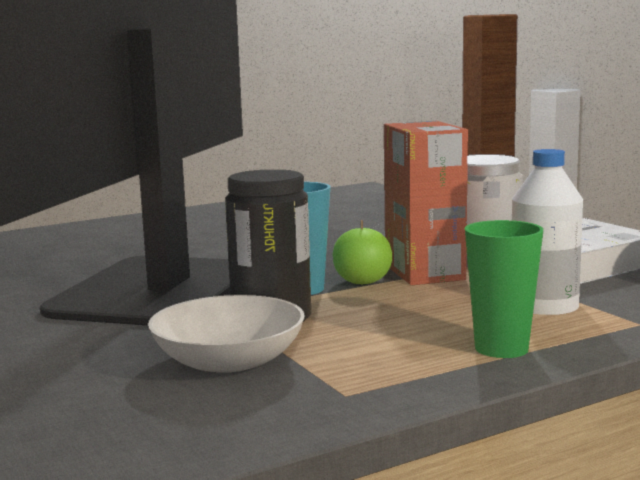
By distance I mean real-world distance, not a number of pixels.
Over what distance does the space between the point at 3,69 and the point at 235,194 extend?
0.760 ft

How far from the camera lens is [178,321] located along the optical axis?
2.726 feet

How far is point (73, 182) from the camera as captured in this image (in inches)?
32.92

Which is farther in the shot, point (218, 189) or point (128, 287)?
point (218, 189)

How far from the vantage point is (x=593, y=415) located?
2747 mm

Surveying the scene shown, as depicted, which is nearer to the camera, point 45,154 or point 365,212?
point 45,154

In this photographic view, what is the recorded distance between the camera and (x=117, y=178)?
91.5cm

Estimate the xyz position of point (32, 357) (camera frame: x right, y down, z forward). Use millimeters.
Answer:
(-256, 105, 825)

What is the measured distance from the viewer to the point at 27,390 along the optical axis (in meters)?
0.75

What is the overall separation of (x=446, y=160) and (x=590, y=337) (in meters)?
0.25

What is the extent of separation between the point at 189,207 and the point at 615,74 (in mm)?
2396

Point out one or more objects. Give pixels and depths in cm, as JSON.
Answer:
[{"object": "cup", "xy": [503, 284], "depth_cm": 76.8}, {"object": "jar", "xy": [269, 236], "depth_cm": 84.9}]

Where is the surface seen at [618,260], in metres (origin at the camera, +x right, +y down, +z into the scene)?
(0.330, 0.023, 1.023)

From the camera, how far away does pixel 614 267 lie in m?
1.02

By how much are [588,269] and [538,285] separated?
0.438 feet

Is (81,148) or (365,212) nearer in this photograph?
(81,148)

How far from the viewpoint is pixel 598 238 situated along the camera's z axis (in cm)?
104.5

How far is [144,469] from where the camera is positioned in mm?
614
